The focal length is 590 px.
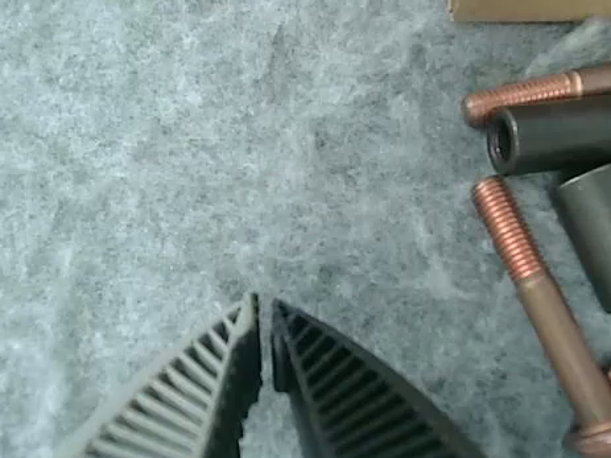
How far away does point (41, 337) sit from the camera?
155mm

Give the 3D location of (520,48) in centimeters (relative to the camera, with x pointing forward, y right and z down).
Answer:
(16.6, 6.0, -5.1)

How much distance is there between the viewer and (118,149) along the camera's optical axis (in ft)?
0.55

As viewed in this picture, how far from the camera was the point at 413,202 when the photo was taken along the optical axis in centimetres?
15.8

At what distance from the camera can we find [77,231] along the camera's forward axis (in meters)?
0.16

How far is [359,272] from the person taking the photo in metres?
0.15

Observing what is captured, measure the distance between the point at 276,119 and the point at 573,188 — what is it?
7.9 cm

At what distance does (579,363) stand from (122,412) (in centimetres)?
10.1

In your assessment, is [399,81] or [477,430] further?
[399,81]

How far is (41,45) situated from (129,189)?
0.172 ft

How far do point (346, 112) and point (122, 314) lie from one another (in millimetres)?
81

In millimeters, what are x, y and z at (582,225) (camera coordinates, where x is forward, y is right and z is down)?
(142, 67, -1)

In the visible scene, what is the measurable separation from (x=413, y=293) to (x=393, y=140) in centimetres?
4.2

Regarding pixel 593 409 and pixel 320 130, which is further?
pixel 320 130

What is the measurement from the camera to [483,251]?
153 millimetres

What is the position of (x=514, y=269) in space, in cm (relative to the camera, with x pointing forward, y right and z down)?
(14.4, 5.1, 1.0)

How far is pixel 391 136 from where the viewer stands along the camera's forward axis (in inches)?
6.41

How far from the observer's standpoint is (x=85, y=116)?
0.17 m

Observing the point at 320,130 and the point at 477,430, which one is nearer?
the point at 477,430

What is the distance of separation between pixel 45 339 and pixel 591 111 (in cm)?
15.0

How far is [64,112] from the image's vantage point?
171mm
